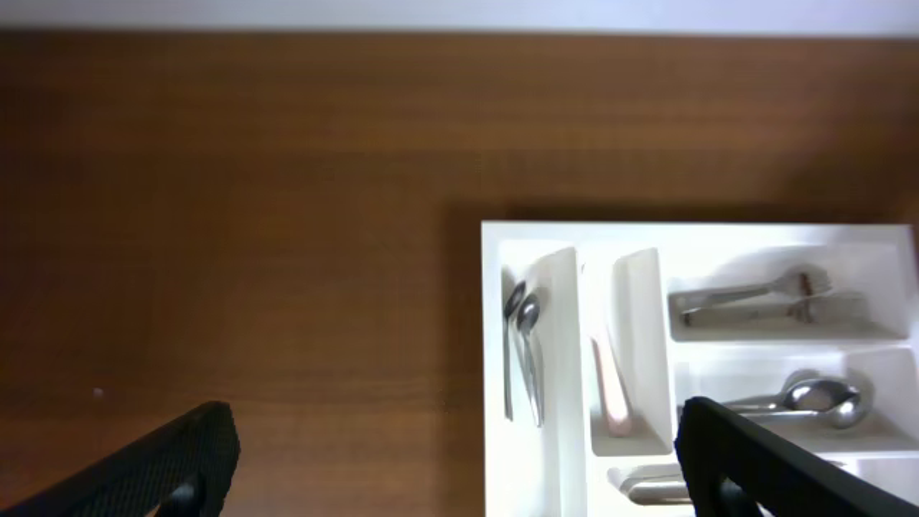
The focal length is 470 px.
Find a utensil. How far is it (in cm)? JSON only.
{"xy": [801, 282], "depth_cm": 49.1}
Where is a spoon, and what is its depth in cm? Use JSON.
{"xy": [822, 399], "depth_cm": 46.4}
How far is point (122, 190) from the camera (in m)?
0.49
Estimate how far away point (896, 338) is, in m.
0.45
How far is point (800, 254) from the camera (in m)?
0.48
